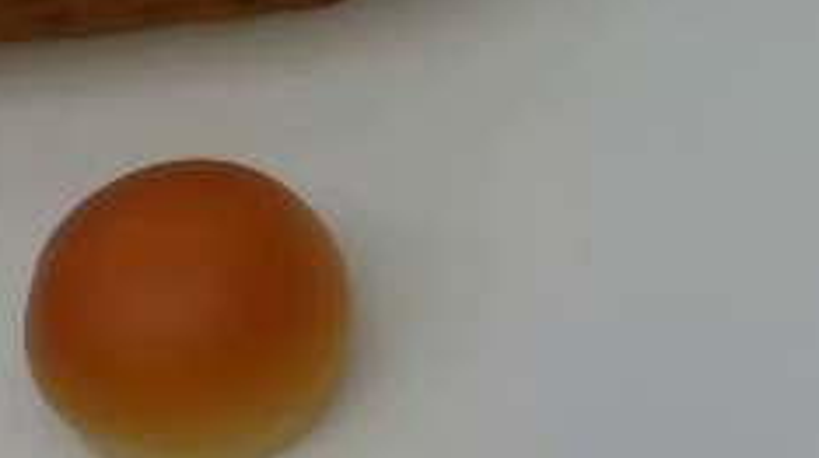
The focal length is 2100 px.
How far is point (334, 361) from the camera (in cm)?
44.7
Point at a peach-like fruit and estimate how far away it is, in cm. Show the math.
Position in the image: (190, 319)
Edges: (26, 319), (351, 319)
Span in the image = 351 - 26 = 325 px
Real span ≈ 6.6 cm
Depth = focal length · real span / span in the image = 2100 · 6.6 / 325 = 42.6 cm
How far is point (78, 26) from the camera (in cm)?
53.7
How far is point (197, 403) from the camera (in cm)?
42.4
